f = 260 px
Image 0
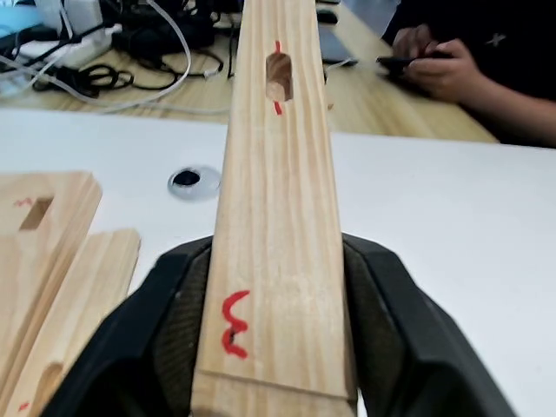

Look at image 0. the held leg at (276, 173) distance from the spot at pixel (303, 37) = 85 mm
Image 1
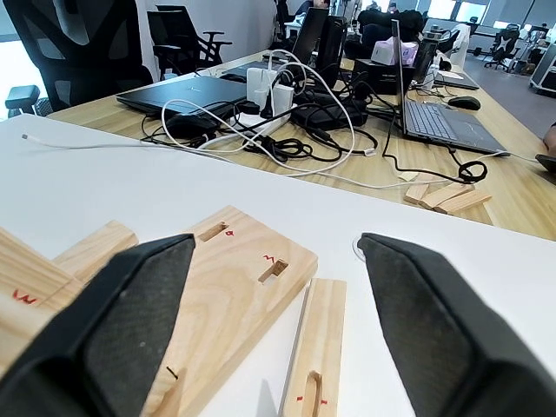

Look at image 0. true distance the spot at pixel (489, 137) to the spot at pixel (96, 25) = 723 mm
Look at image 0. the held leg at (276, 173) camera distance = 98 mm
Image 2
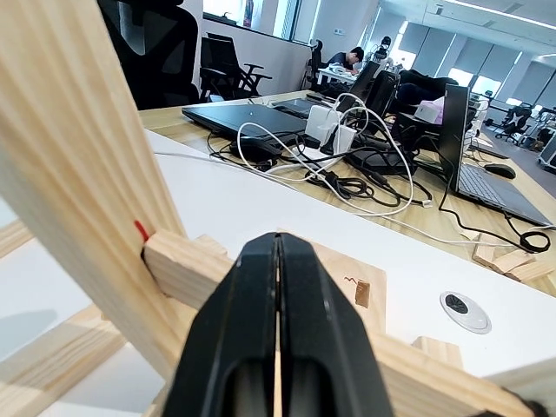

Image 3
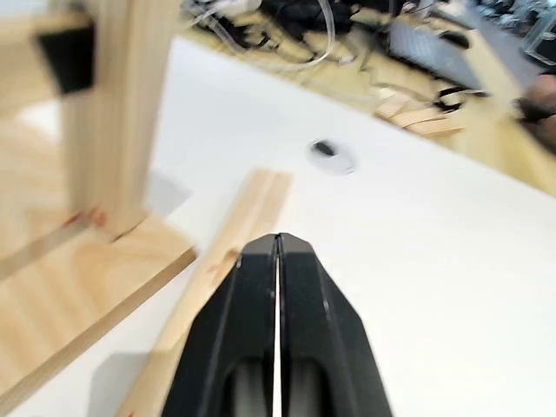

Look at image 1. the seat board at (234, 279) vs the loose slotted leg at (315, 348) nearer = The loose slotted leg
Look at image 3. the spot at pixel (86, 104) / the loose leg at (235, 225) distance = 103 mm
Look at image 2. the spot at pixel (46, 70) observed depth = 74 mm
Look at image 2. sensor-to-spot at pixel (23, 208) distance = 79 mm
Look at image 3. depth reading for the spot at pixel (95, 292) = 138 mm
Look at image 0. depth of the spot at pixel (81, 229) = 214 mm
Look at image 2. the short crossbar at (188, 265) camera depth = 107 mm
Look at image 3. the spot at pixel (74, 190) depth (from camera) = 143 mm
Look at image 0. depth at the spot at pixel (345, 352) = 69 mm
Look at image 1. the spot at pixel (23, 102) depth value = 891 mm
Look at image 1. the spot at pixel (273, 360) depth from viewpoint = 222 mm
